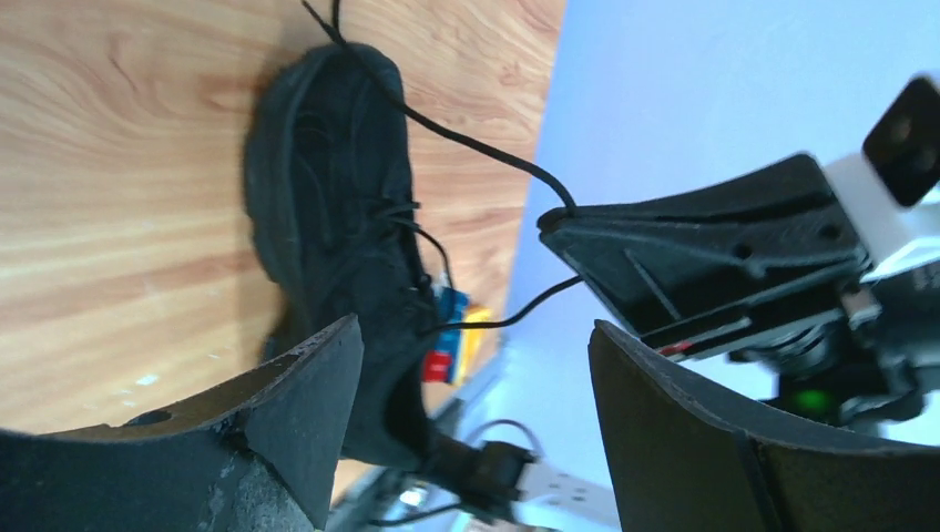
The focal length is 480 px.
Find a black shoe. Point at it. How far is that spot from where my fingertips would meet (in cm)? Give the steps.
Where the fingertips would meet: at (474, 326), depth ≈ 14.9 cm
Black shoe: at (330, 204), depth ≈ 25.8 cm
Ahead = object depth - fingertip depth = 25.8 - 14.9 = 10.9 cm
Right of the fingertips ≈ -7.8 cm
Down from the fingertips ≈ -5.3 cm
Total distance = sqrt(ahead^2 + right^2 + down^2) = sqrt(10.9^2 + (-7.8)^2 + (-5.3)^2) = 14.4 cm
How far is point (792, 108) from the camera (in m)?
0.644
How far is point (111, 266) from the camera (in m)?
0.216
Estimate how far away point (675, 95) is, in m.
0.698
